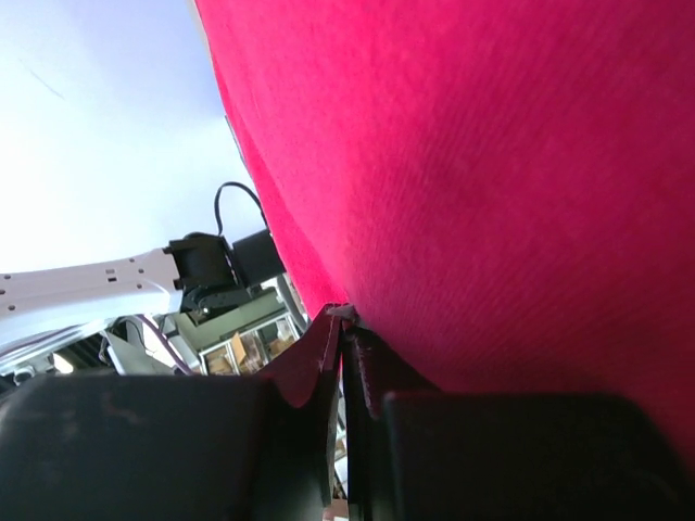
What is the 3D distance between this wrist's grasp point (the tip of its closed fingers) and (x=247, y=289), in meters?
0.386

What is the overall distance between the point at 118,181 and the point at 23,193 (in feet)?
0.448

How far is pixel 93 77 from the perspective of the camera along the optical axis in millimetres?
601

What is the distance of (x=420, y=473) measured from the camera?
0.106 feet

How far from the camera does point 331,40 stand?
0.102 m

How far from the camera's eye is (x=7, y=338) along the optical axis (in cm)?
39.5

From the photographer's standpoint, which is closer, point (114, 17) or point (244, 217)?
point (114, 17)

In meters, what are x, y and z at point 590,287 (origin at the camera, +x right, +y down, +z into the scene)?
(0.036, 0.004, 0.064)

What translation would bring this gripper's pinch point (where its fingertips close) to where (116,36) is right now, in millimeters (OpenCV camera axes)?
(-318, -327, 432)

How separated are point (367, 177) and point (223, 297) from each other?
17.01 inches

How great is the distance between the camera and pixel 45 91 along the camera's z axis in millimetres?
587

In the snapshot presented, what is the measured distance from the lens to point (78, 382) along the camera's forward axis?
0.114 feet

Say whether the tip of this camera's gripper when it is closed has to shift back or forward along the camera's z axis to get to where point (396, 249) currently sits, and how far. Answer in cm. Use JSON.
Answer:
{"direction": "back", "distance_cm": 4.8}

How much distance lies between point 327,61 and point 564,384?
0.089 metres

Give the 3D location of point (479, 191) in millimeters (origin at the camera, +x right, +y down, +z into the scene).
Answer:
(24, -12, 77)

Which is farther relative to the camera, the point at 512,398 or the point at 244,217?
the point at 244,217

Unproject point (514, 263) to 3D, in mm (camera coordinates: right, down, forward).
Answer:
(29, 1, 74)

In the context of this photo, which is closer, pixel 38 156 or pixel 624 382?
pixel 624 382

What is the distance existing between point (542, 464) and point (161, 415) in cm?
2.9

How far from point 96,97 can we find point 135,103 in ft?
0.171

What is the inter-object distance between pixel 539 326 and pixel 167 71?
2.321ft

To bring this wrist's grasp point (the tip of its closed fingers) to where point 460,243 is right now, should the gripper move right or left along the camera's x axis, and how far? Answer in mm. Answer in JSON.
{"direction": "right", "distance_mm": 25}

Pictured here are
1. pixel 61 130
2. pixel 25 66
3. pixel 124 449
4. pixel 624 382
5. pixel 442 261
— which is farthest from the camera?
pixel 61 130

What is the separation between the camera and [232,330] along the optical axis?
8.618 ft

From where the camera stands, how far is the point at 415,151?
0.287ft

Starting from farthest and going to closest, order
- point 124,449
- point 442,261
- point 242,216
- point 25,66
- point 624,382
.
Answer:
point 242,216 > point 25,66 > point 442,261 > point 624,382 > point 124,449

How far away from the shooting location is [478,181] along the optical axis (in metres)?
0.076
